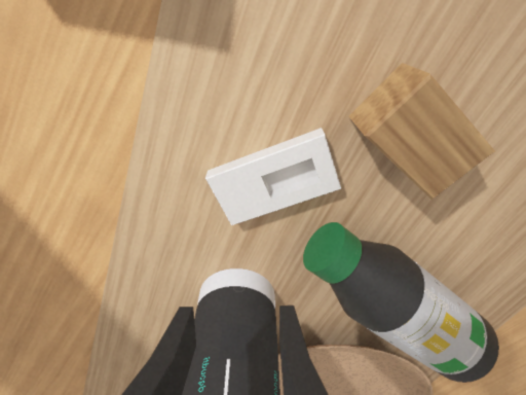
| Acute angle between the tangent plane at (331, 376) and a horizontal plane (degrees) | 0 |
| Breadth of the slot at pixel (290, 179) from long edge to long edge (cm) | 1.5 |
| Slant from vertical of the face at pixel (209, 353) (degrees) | 0 |
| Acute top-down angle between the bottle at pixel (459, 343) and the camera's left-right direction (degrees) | 40 |
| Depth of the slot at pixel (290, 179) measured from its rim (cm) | 0.8 |
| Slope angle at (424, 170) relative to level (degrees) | 0 |
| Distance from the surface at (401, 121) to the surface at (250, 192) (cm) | 7.9 |
